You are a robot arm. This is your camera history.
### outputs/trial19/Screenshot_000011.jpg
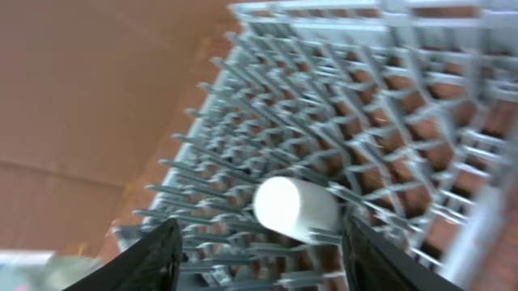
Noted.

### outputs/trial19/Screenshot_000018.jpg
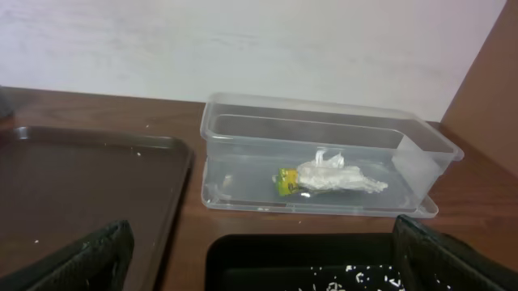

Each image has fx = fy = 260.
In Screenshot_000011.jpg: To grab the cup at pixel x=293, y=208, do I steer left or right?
right
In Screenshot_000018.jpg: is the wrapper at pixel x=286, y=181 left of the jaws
No
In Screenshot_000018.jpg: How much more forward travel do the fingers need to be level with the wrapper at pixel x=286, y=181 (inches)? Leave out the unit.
8.4
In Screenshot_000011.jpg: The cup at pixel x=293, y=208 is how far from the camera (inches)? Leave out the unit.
10.7
